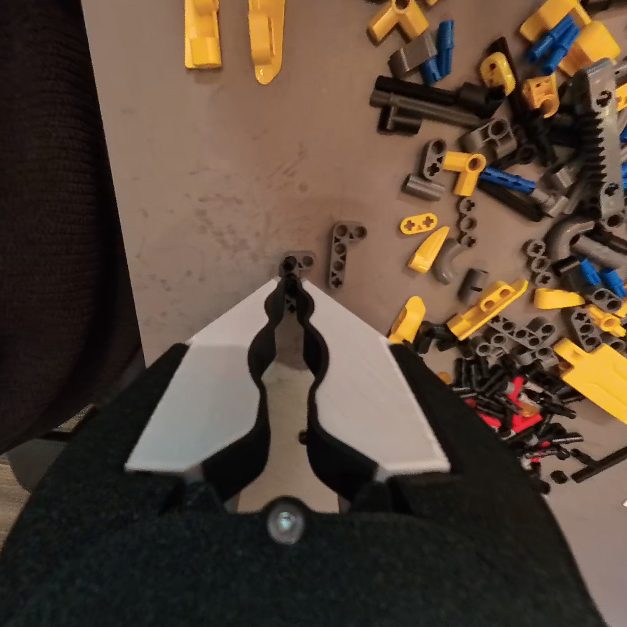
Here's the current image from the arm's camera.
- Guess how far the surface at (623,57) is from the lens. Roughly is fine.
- Approximately 5 inches
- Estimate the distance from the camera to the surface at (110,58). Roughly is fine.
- Approximately 5 inches
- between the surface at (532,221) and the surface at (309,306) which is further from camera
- The surface at (532,221)
